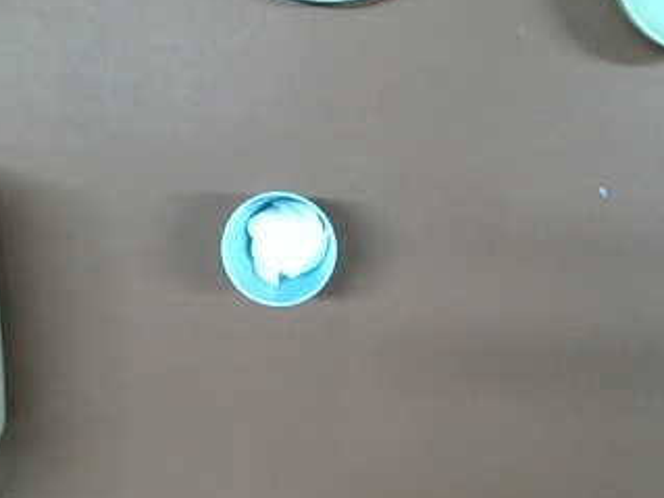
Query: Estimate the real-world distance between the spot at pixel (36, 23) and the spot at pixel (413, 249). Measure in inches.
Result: Best guess: 13 inches.
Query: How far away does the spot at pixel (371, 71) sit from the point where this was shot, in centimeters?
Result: The depth is 60 centimeters.
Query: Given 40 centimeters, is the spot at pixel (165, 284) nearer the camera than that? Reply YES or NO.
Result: NO.
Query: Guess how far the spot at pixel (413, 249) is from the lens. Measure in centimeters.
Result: Around 62 centimeters.
